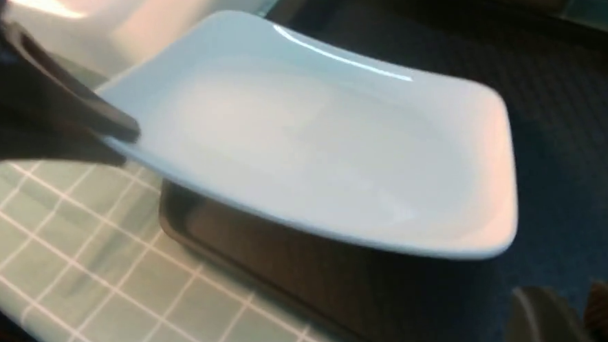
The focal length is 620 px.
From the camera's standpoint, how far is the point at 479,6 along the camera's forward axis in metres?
0.525

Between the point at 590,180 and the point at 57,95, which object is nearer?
the point at 57,95

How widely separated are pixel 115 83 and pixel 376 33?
0.250 meters

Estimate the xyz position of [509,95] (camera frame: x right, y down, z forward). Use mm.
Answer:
(160, -59, 478)

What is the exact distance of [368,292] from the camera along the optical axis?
42.2cm

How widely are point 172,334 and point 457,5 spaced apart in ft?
1.158

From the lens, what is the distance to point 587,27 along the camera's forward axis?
482mm

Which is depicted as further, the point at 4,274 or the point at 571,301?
the point at 4,274

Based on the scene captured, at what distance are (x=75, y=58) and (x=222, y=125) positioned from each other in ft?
0.895

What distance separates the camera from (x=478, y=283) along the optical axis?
0.407 m

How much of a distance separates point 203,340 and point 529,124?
28.4cm

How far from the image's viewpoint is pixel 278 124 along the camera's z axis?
38.1 centimetres

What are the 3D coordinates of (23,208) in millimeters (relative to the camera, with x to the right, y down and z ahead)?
(-232, 31, 535)

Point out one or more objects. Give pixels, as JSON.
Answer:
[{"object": "plate", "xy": [313, 137]}]

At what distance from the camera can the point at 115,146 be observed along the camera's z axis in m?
0.318

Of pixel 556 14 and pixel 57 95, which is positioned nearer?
pixel 57 95

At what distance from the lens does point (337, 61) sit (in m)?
0.450

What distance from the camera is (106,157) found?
32.5 centimetres
